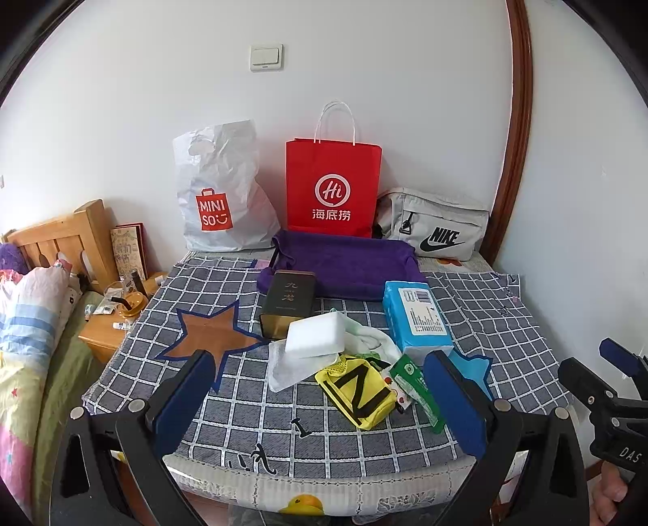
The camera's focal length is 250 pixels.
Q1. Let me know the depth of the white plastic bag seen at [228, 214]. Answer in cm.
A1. Roughly 52.7 cm from the viewpoint.

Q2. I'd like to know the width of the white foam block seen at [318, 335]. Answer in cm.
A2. I'd estimate 5.5 cm.

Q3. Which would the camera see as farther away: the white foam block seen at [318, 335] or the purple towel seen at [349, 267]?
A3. The purple towel.

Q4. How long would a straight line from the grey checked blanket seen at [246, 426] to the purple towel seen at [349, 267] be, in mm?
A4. About 415 mm, straight-line.

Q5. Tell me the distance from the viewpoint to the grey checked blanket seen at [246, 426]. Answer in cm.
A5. Approximately 28.0 cm.

